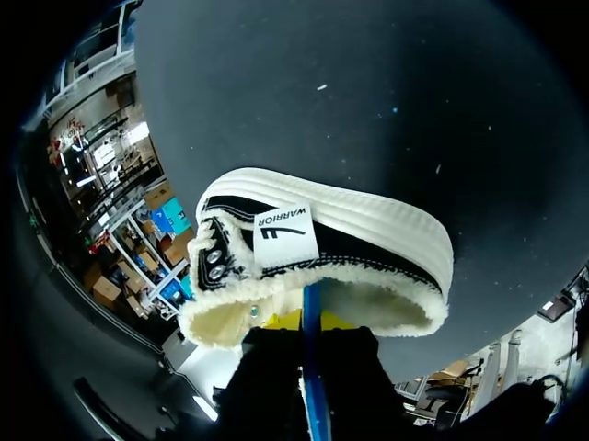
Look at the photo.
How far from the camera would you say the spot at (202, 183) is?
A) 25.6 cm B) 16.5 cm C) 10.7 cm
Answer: A)
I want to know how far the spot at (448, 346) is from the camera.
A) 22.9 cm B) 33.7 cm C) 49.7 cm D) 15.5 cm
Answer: D)
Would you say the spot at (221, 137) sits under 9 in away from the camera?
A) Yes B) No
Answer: A)
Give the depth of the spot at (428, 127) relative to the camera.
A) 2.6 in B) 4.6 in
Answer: A)
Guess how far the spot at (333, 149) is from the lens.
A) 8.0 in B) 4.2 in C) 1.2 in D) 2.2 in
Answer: B)
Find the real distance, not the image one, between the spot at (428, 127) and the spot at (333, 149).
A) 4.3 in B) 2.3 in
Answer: B)
